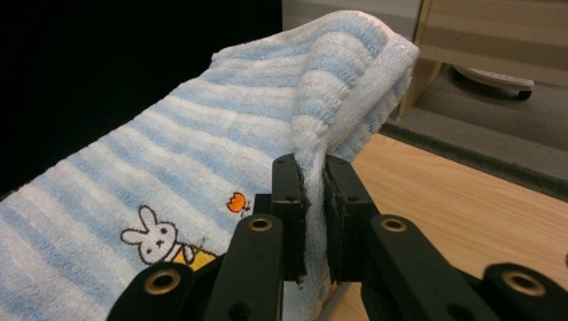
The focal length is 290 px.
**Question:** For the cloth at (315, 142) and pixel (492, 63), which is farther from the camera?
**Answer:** Pixel (492, 63)

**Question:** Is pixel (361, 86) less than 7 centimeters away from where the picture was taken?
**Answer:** No

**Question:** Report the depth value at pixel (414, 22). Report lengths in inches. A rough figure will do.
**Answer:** About 45 inches

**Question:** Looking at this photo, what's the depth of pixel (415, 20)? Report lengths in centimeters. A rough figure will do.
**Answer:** About 115 centimeters

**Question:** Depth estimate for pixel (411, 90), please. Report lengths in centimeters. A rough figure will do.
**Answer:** About 141 centimeters

